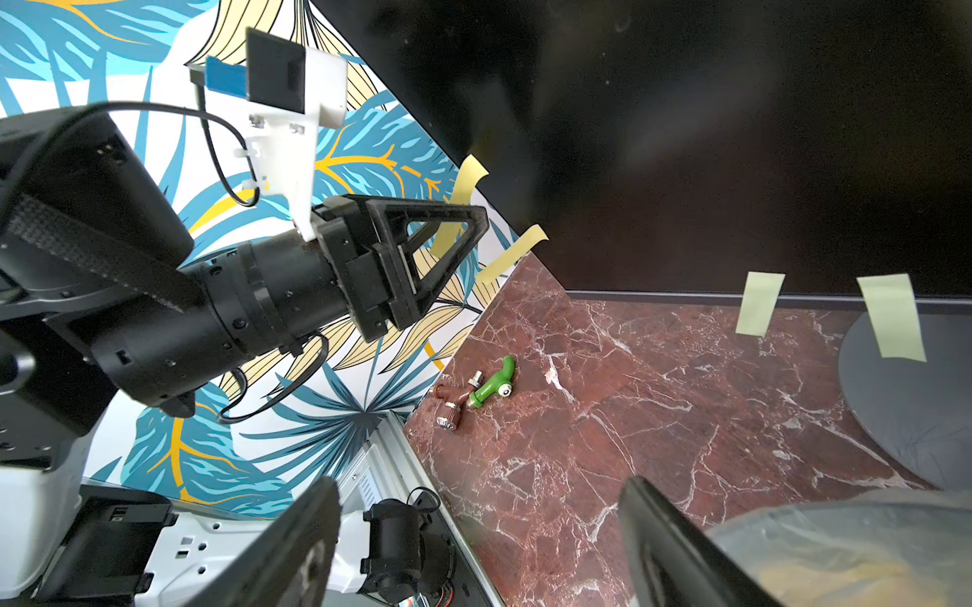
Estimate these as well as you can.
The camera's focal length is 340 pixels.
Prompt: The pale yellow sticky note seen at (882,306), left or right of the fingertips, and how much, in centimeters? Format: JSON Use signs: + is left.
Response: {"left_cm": -24.8}

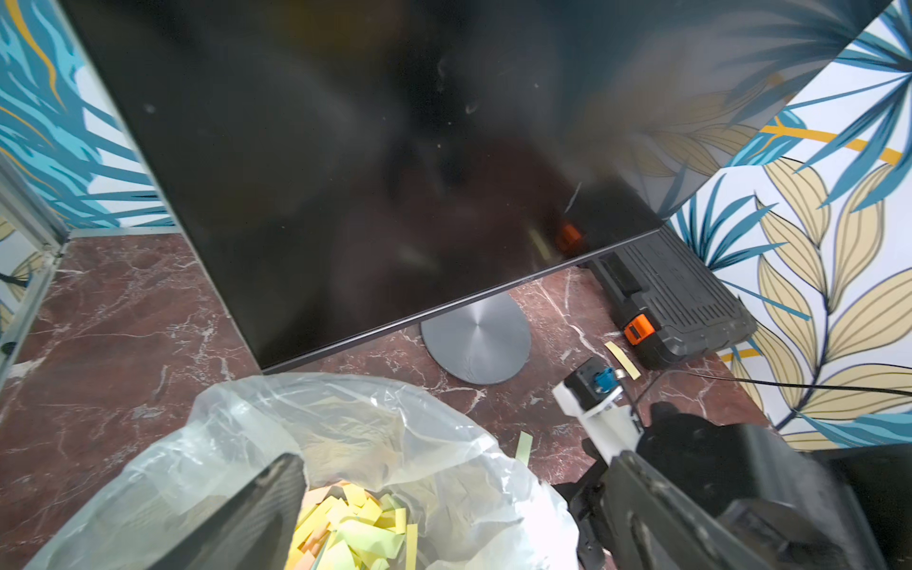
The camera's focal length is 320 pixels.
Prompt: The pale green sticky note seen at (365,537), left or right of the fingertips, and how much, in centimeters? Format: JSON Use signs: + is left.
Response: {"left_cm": 8.7}

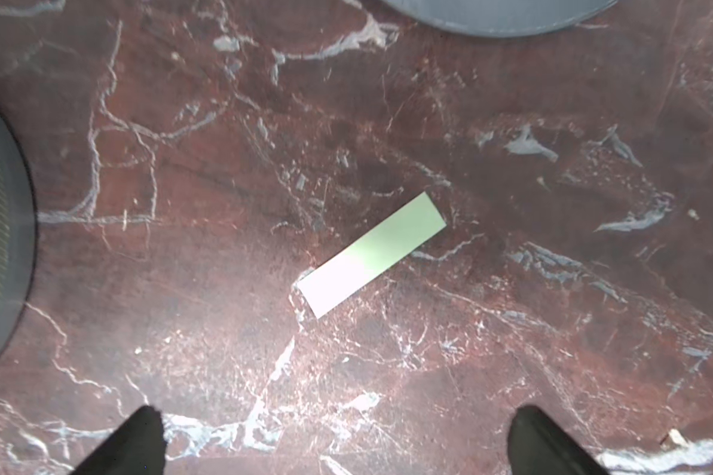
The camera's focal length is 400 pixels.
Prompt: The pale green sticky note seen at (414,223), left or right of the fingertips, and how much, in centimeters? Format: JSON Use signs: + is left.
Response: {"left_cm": -3.7}

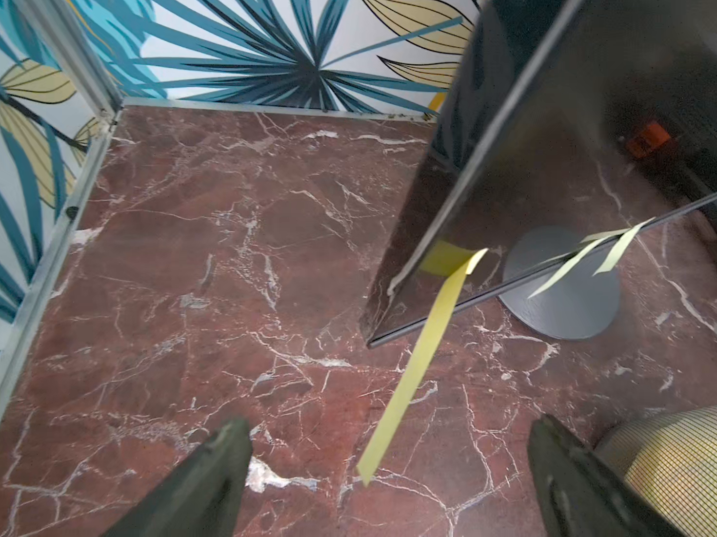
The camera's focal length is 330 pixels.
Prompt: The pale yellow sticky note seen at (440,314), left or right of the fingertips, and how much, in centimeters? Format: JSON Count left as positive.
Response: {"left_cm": -1.6}

